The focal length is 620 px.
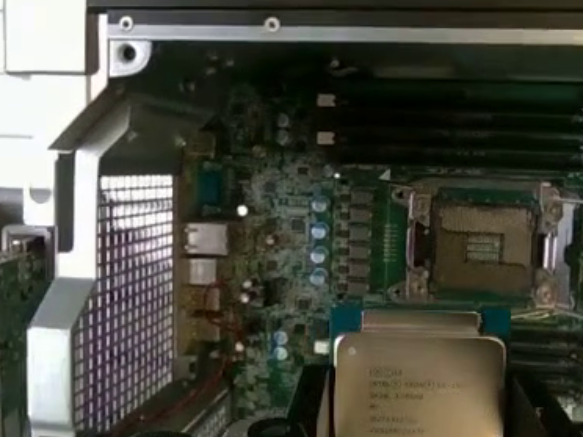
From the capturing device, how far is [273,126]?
0.36 m

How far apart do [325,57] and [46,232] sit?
19.2 cm

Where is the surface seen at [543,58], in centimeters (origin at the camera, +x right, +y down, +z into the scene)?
(11.3, -7.2, 26.5)

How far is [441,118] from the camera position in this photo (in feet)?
1.09

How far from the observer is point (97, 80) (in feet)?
0.72

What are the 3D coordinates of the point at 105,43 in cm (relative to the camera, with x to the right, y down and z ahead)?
(-6.2, -5.9, 21.6)

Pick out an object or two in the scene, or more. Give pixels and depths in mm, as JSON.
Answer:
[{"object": "cpu", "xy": [416, 411], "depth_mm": 134}, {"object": "socket", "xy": [478, 243], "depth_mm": 330}]

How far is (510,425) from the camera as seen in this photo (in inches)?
5.17

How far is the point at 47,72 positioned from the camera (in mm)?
221

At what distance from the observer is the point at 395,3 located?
0.19 metres

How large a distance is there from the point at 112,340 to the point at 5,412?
125 mm

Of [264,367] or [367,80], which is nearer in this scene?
[367,80]

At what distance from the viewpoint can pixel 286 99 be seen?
0.35 meters

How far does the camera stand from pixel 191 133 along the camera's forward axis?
30.7 centimetres

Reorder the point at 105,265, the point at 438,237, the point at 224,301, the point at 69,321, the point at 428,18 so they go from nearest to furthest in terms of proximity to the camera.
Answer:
the point at 428,18
the point at 69,321
the point at 105,265
the point at 438,237
the point at 224,301

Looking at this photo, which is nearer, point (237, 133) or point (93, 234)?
point (93, 234)

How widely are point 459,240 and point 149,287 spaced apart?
6.42 inches

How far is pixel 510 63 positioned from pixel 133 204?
18.3 cm
